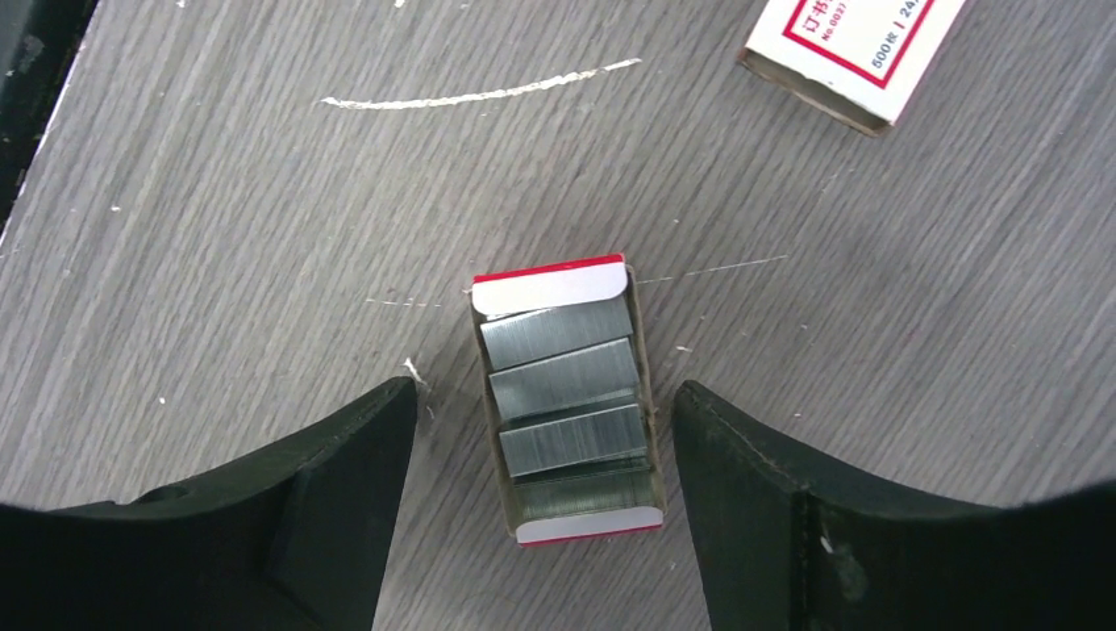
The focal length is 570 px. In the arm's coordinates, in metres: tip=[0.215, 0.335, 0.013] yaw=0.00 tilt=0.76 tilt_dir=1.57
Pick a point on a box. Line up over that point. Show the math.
Box: pixel (842, 49)
Going straight down, the gripper lands at: (539, 391)
Offset right in the picture ≈ 0.068 m
Offset up in the picture ≈ 0.081 m
Picture right, in the arm's axes = (cos(yaw), sin(yaw)) = (cos(0.00), sin(0.00)) = (1.000, 0.000)
Picture up, in the arm's axes = (-sin(yaw), cos(yaw)) = (0.000, 1.000)
Move = offset right × picture right + offset up × picture up = 0.068 × (1.000, 0.000) + 0.081 × (0.000, 1.000) = (0.068, 0.081) m
Goal = tip + move = (0.215, 0.335) + (0.068, 0.081) = (0.283, 0.416) m
Length of the move = √(0.068² + 0.081²) = 0.106 m
Already lined up (within 0.02 m)? 0.106 ≥ 0.02, so no
